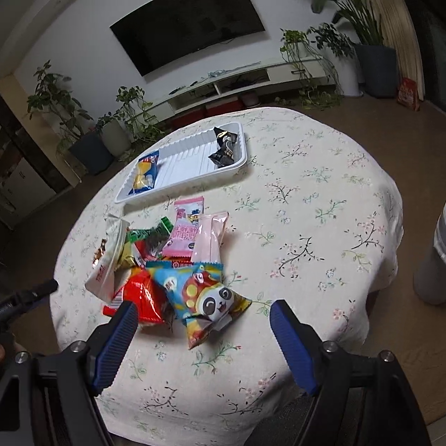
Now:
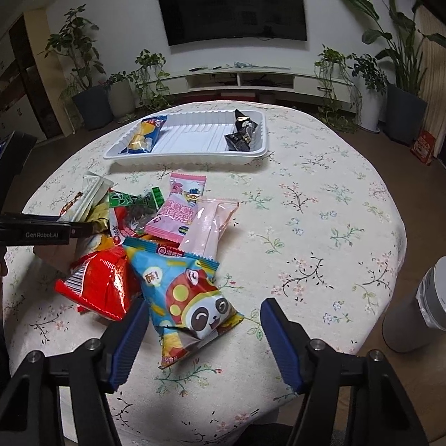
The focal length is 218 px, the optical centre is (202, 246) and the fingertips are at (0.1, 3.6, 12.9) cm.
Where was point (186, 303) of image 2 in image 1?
[197, 296]
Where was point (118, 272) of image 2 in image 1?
[146, 288]
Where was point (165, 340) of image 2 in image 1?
[188, 327]
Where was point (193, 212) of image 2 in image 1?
[197, 229]
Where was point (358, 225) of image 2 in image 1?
[340, 198]
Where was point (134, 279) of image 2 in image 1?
[159, 290]
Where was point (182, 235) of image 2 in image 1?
[191, 250]
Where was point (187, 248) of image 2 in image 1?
[196, 259]
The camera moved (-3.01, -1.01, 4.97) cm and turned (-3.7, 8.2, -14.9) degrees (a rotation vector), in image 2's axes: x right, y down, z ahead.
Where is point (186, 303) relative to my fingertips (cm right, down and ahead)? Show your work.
In image 1: (197, 296)
Lens distortion: small
With the camera's turn undone = (197, 296) rotated by (3.7, -8.2, 14.9) degrees = (155, 275)
Parallax in x = 155 - 186 = -31 px
Pixels from centre = 155 - 202 = -47 px
Depth = (focal length · move right - pixels from centre · move ahead) / parallax = (218 · (-3.01) - (-47) · 4.97) / (-31) = (-656.18 - (-233.59)) / (-31) = -422.59 / (-31) = 13.6 cm
Right of the camera = (x - centre x) · depth / focal length = (186 - 202) · 13.6 / 218 = -1.0 cm
Down from the camera = (y - centre y) · depth / focal length = (303 - 246) · 13.6 / 218 = 3.6 cm
From the fingertips = (right, down, depth) - fingertips = (-1.0, 3.6, 13.6) - (0.1, 3.6, 12.9) = (-1.1, 0.0, 0.7) cm
Would closing now pinch that exact spot? maybe
